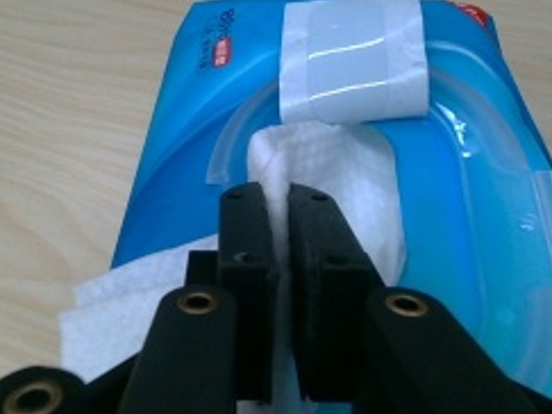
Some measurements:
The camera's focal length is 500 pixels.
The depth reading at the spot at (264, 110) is 140 mm.
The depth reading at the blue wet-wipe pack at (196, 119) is 141 mm.
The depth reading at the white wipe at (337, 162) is 138 mm.
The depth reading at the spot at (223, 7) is 166 mm.
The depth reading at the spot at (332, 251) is 79 mm.
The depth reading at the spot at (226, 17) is 162 mm.
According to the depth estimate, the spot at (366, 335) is 70 mm from the camera.
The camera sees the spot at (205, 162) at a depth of 134 mm.
